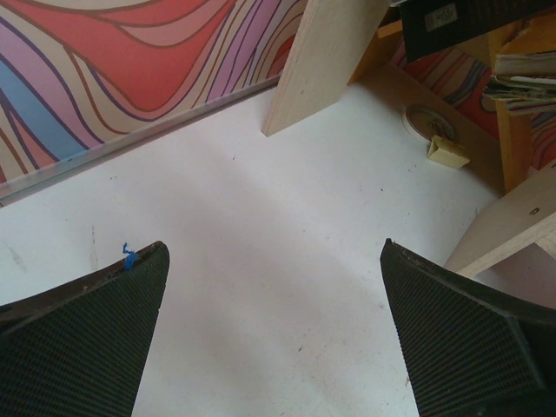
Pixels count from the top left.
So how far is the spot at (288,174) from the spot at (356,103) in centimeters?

Close to 20.0cm.

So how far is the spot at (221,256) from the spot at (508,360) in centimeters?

Close to 25.0cm.

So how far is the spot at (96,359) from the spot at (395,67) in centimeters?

Close to 65.4cm.

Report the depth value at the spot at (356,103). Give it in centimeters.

Maybe 50.4cm.

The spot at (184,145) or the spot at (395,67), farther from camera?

The spot at (395,67).

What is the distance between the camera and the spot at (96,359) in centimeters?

Depth: 9.1cm.

